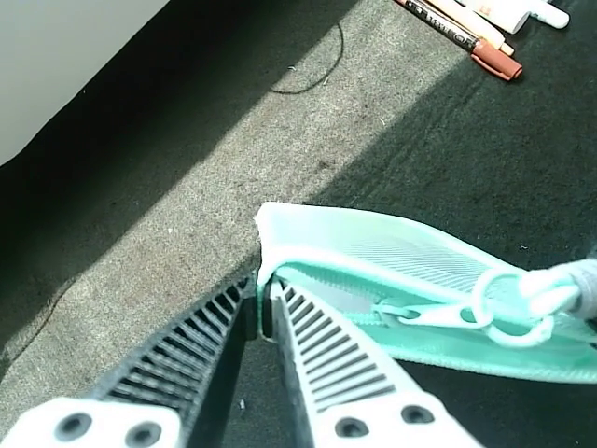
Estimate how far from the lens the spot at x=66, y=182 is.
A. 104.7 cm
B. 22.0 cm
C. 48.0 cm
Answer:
C
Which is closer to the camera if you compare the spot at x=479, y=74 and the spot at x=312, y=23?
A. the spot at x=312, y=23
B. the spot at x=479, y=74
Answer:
B
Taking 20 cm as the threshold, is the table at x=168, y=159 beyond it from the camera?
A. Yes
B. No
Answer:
A
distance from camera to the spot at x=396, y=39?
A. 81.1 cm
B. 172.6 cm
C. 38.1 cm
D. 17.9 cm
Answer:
C
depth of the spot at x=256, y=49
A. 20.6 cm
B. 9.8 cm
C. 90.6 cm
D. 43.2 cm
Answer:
D
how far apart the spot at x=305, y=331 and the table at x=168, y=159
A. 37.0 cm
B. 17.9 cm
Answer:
A
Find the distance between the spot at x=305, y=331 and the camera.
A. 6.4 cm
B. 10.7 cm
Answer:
B
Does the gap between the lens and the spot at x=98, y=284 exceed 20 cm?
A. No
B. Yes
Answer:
B
